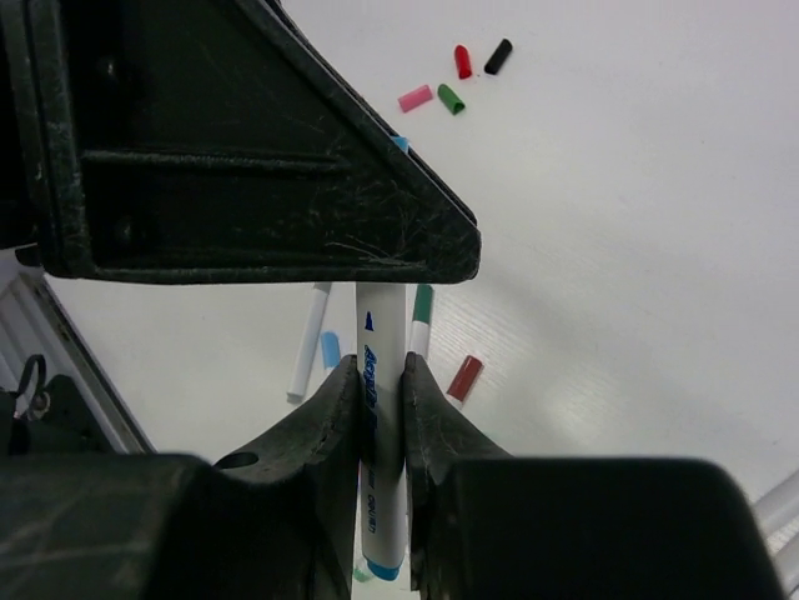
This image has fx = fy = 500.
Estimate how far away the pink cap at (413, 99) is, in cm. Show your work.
Actual size ≈ 3.1 cm
Edges: (400, 106), (431, 90)
Size in the image = √((431 - 400)² + (106 - 90)²) = 35 px
Distance from the camera = focal length × actual size / size in the image = 500 × 3.1 / 35 = 44.3 cm
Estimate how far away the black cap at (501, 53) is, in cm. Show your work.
Actual size ≈ 3.1 cm
Edges: (488, 73), (509, 42)
Size in the image = √((509 - 488)² + (73 - 42)²) = 37 px
Distance from the camera = focal length × actual size / size in the image = 500 × 3.1 / 37 = 41.9 cm
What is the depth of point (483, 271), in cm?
35.5
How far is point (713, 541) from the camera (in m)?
0.03
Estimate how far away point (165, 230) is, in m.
0.10
